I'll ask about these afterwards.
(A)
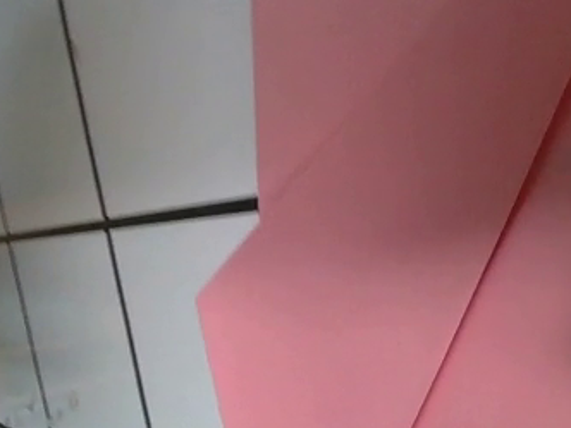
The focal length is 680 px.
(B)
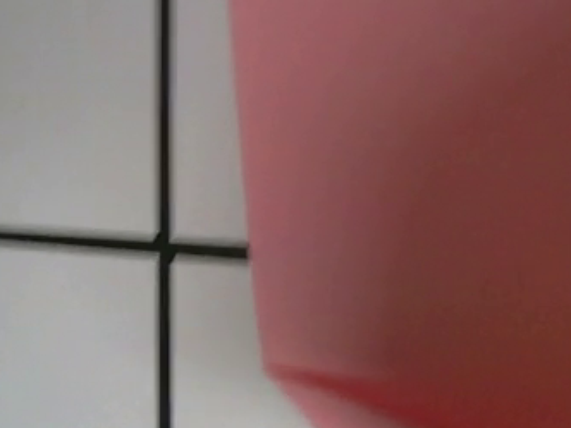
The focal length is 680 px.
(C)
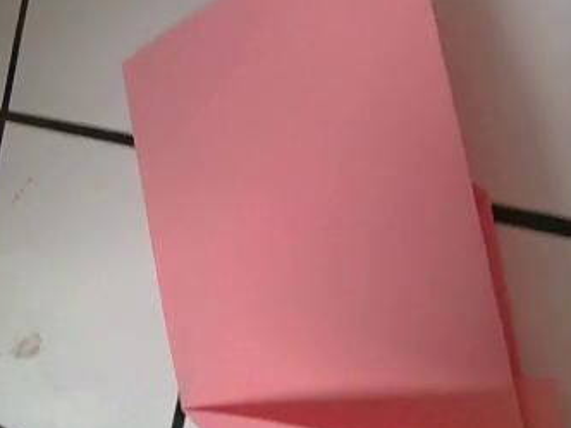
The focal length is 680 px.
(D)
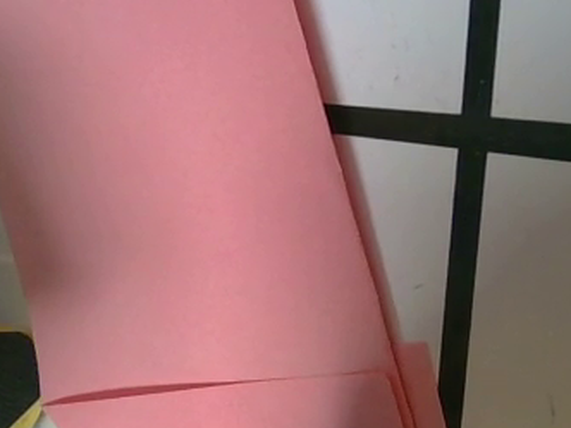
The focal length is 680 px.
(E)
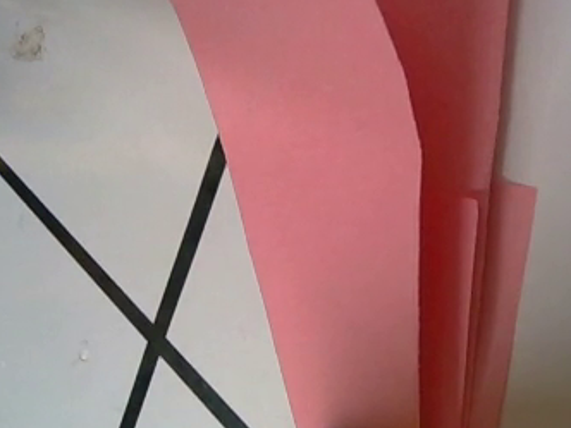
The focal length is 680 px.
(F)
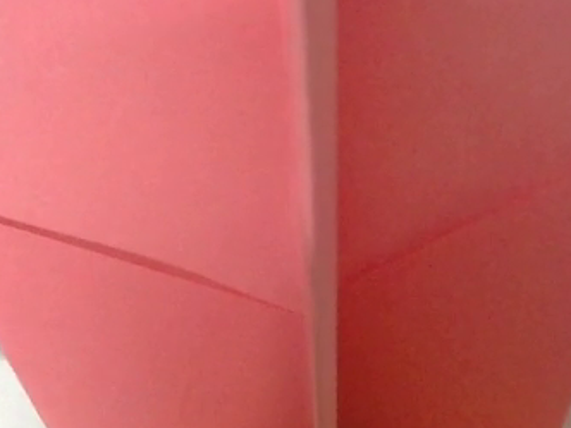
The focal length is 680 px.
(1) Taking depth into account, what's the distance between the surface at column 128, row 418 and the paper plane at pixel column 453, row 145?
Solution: about 62 millimetres
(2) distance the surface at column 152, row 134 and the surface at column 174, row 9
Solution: about 19 millimetres
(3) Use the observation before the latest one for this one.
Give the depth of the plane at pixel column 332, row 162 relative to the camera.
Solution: about 92 millimetres
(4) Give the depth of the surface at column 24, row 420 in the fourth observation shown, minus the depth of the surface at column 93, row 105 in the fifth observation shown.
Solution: 30 millimetres
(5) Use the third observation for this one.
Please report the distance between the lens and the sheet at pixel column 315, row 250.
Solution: about 150 millimetres
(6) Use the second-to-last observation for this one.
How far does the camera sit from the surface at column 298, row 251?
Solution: about 98 millimetres
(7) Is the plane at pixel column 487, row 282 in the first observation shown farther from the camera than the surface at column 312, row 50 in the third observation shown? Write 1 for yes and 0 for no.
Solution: 0
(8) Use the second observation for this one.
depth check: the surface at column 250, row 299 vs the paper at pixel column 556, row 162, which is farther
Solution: the surface at column 250, row 299
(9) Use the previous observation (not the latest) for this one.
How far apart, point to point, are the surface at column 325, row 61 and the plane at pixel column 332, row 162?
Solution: about 13 millimetres
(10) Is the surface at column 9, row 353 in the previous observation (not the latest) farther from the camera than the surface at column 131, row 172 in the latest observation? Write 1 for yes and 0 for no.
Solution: 1
